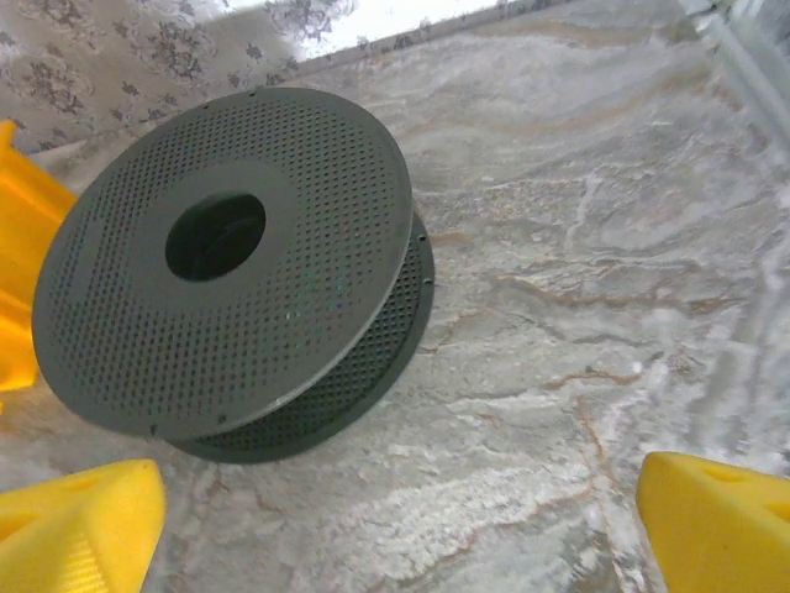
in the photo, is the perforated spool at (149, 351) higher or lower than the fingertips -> Higher.
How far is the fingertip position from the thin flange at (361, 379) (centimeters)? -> Roughly 15.8 centimeters.
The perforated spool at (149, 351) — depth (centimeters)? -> Roughly 21.1 centimeters.
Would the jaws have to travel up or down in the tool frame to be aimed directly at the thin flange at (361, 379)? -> Down.
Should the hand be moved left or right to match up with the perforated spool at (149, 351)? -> Left.
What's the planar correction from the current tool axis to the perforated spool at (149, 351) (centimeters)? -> 10.9 centimeters to the left, 4.0 centimeters down.
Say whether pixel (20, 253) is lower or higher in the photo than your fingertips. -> Higher.
